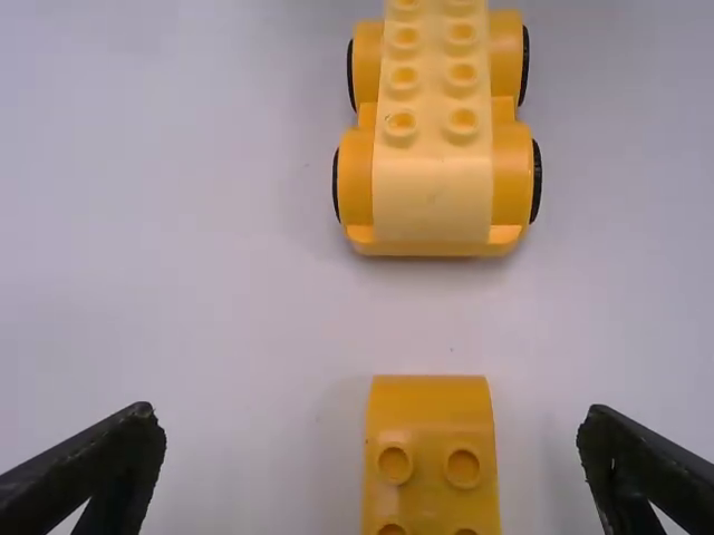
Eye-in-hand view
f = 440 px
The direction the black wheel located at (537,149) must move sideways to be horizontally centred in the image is left.
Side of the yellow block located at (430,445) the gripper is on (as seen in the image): left
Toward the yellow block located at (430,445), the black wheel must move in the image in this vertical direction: down.
